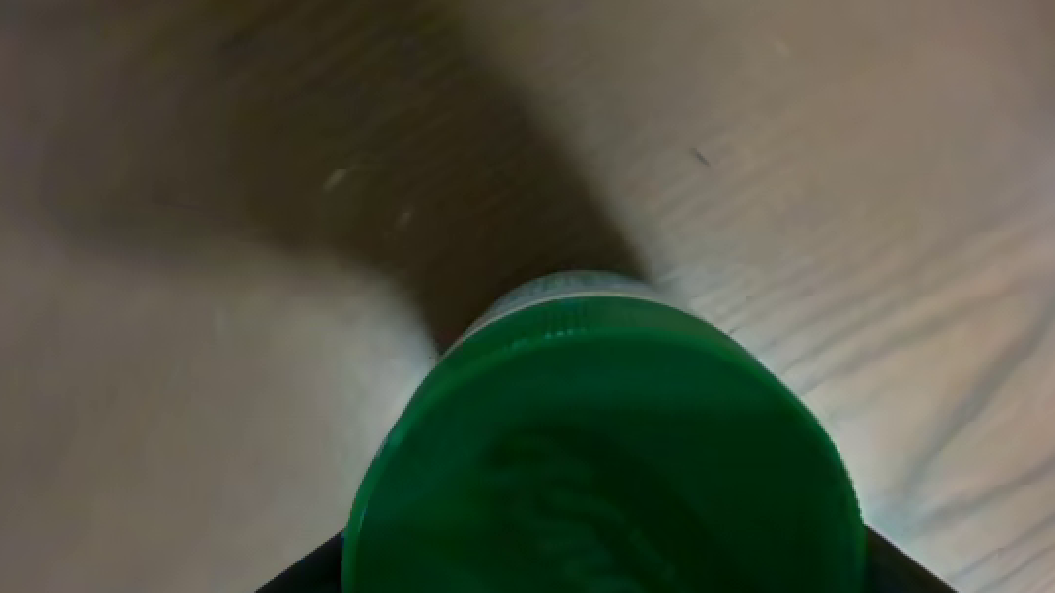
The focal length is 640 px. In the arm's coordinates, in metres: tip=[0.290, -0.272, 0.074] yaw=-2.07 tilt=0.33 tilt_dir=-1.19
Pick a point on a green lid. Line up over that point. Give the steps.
Green lid: at (603, 540)
Spot straight below the gripper: (585, 561)
Offset right in the picture ≈ -0.002 m
Offset up in the picture ≈ 0.015 m
Picture right, in the arm's axes = (cos(yaw), sin(yaw)) = (cos(-2.07), sin(-2.07)) = (-0.479, -0.878)
Picture up, in the arm's axes = (-sin(yaw), cos(yaw)) = (0.878, -0.479)
Move = offset right · picture right + offset up · picture up = -0.002 · (-0.479, -0.878) + 0.015 · (0.878, -0.479) = (0.014, -0.005) m
Target = tip + move = (0.290, -0.272) + (0.014, -0.005) = (0.304, -0.277) m
Distance to move = √(0.014² + (-0.005)²) = 0.015 m
Lined up before moving (within 0.02 m)? 0.015 < 0.02, so yes
